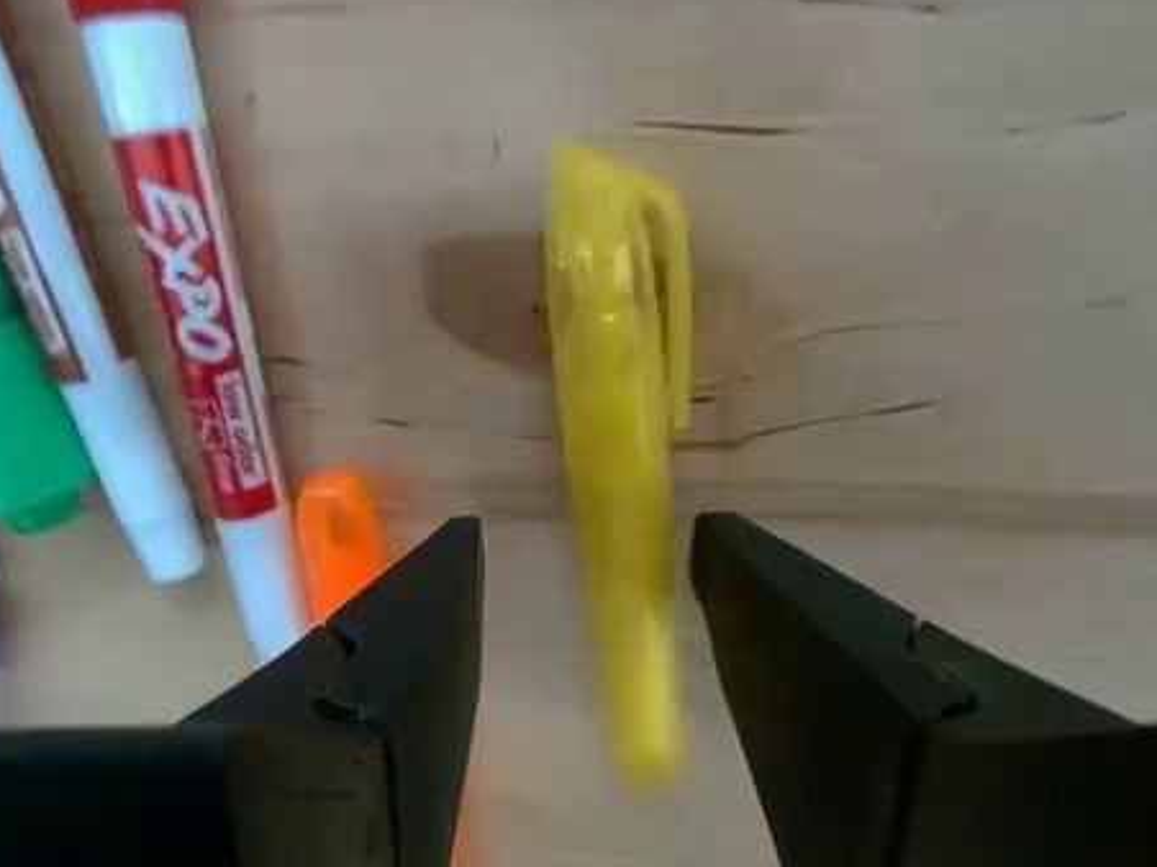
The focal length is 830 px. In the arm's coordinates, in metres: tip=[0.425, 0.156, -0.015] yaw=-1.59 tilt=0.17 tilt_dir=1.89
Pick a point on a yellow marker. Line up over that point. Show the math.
Yellow marker: at (619, 406)
Where the gripper would land: (605, 548)
Gap right in the picture ≈ 0.001 m
Gap up in the picture ≈ 0.027 m
Picture right, in the arm's axes = (cos(yaw), sin(yaw)) = (cos(-1.59), sin(-1.59)) = (-0.019, -1.000)
Picture up, in the arm's axes = (-sin(yaw), cos(yaw)) = (1.000, -0.019)
Move = gap right * picture right + gap up * picture up = 0.001 * (-0.019, -1.000) + 0.027 * (1.000, -0.019) = (0.027, -0.002) m
Goal = tip + move = (0.425, 0.156) + (0.027, -0.002) = (0.452, 0.154) m
Length of the move = sqrt(0.027^2 + (-0.002)^2) = 0.027 m
Already lined up (within 0.02 m)? 0.027 >= 0.02, so no
